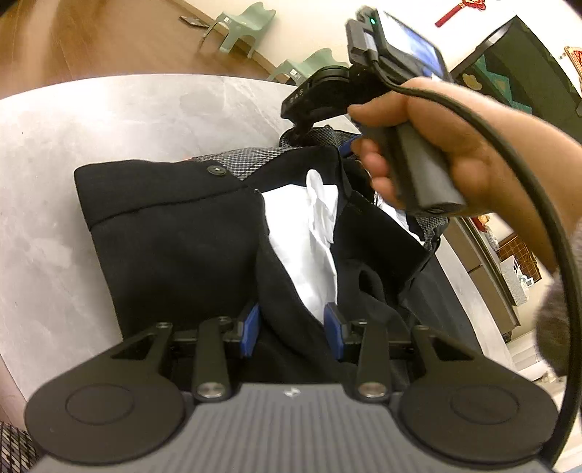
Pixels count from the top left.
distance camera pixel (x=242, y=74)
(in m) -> Depth: 1.680 metres.
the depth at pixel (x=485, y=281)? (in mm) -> About 1358 millimetres from the camera.
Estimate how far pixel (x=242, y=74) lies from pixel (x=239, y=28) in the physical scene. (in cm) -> Around 48.2 centimetres.
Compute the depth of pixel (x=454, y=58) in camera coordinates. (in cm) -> Around 124.2 centimetres.
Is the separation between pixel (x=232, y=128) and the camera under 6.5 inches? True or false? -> false
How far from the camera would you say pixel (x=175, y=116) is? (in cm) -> That's 23.5 centimetres.
